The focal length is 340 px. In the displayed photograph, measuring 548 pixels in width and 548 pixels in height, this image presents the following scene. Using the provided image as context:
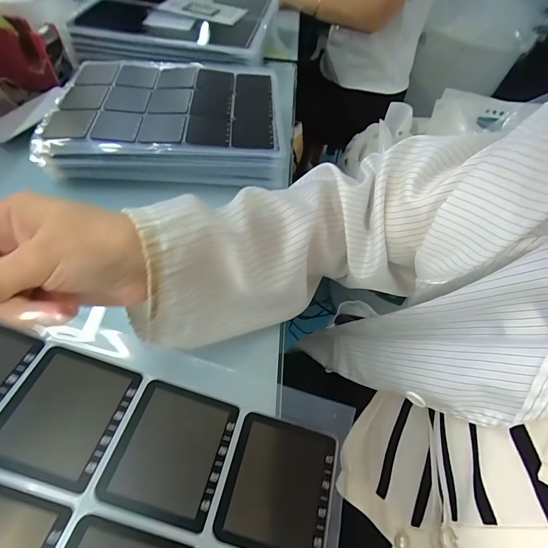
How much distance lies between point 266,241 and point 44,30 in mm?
507

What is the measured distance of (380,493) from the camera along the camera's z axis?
31.2 cm

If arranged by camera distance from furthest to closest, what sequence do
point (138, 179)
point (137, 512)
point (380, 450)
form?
point (138, 179) → point (380, 450) → point (137, 512)

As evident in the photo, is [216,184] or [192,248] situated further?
[216,184]

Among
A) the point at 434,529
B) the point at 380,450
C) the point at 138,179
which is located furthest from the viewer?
the point at 138,179

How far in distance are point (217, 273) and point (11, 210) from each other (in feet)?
0.39

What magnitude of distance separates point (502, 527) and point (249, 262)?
23.3 centimetres

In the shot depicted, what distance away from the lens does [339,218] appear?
306 mm

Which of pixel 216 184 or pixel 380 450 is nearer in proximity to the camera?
pixel 380 450

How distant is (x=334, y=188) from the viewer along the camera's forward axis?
1.025 ft

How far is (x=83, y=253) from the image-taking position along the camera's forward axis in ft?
0.59

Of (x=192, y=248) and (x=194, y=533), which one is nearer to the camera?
(x=194, y=533)

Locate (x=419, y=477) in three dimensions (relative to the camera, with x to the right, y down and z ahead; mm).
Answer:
(131, 183, 306)

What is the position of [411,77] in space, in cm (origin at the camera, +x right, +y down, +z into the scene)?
(38.9, -55.3, 96.2)

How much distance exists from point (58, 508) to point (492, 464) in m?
0.25

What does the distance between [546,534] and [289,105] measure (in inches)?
21.95

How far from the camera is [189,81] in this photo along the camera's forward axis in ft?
1.51

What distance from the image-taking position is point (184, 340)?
252mm

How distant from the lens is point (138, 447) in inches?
6.27

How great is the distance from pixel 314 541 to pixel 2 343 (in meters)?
0.18

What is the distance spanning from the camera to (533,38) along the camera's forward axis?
4.188 ft

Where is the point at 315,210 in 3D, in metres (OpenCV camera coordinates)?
(0.034, -0.051, 0.276)

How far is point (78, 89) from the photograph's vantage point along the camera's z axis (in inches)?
17.35
